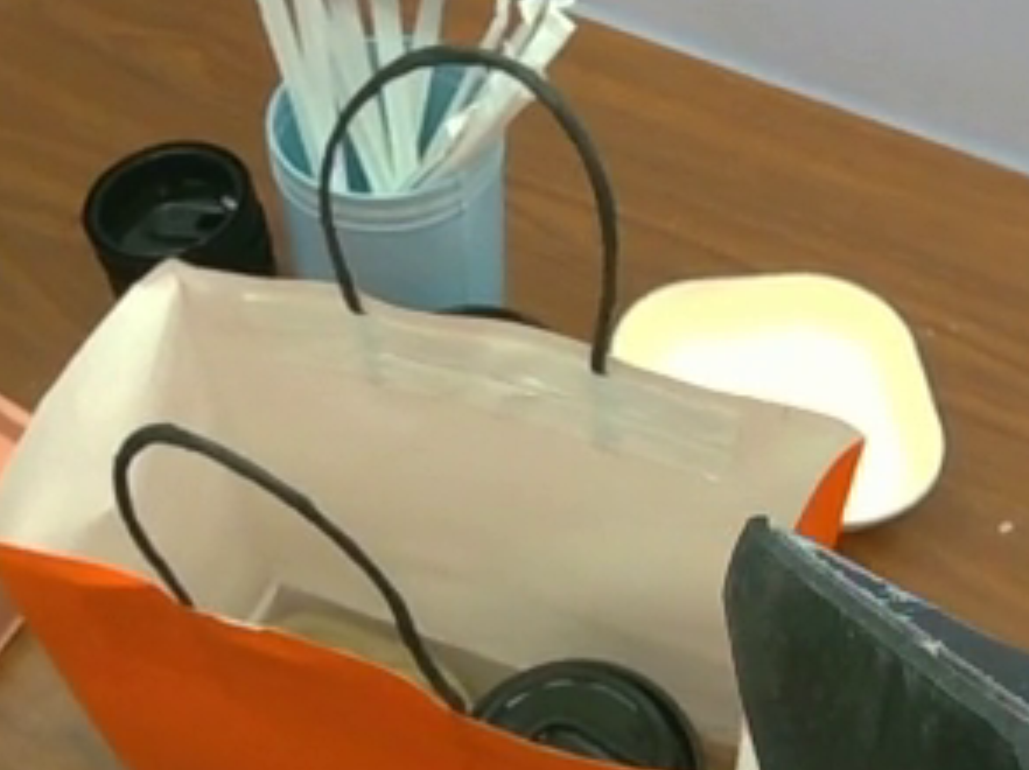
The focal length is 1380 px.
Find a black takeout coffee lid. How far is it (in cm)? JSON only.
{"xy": [589, 722], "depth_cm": 47.5}
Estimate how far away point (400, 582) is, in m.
0.535
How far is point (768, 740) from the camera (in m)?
0.136
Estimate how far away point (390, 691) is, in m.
0.336
